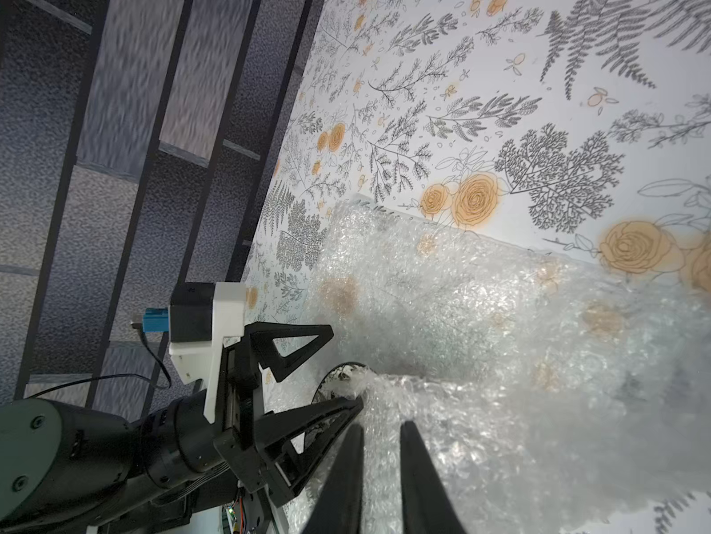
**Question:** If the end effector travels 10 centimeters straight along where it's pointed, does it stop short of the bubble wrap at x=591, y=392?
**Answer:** no

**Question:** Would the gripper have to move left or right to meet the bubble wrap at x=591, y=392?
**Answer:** It's right for the bubble wrap at x=591, y=392.

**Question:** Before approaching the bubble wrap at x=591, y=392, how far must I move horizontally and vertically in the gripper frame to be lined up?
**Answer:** It's 11.2 centimeters right and 3.7 centimeters down in the gripper's frame.

